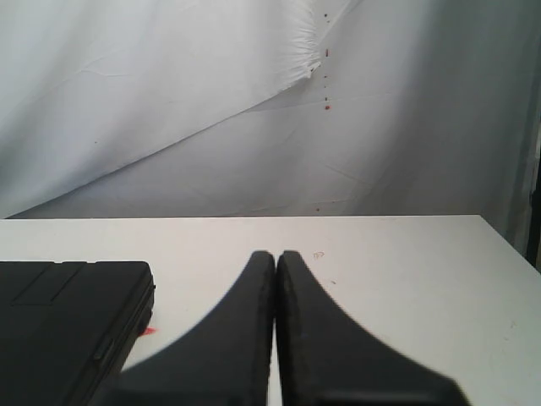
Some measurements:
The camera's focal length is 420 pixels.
I need the actual distance from pixel <28, 304> to pixel <458, 299>, not the on-screen one. In centimetres, please. Number only.
45.8
Is pixel <28, 304> located more distant from the camera compared to pixel <341, 200>?
nope
Measure how much further back pixel <190, 46> is relative to pixel <238, 357>. In centimetres, please. Number only.
75.6
How far from the camera would you say pixel <458, 299> is, in centimetres? Number only.
48.8
